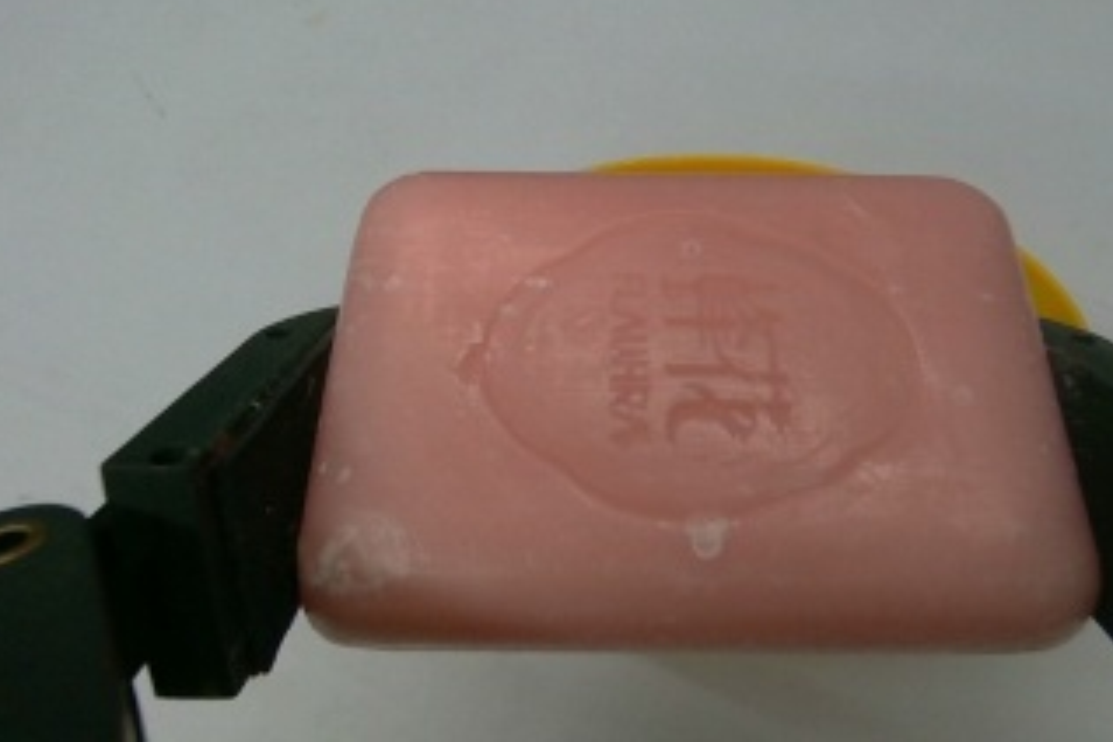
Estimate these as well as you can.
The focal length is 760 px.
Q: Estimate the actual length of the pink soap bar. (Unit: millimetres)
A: 72
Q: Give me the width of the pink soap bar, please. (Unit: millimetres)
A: 49
